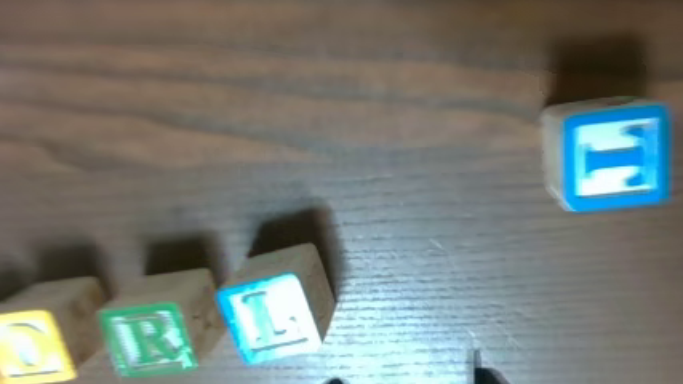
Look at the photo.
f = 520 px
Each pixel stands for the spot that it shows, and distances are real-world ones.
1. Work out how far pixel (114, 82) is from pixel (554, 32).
roughly 15.6 centimeters
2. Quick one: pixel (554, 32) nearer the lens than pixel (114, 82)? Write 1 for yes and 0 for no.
1
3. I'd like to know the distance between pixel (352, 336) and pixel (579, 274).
roughly 9.3 centimeters
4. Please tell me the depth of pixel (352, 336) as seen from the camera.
roughly 20.9 centimeters
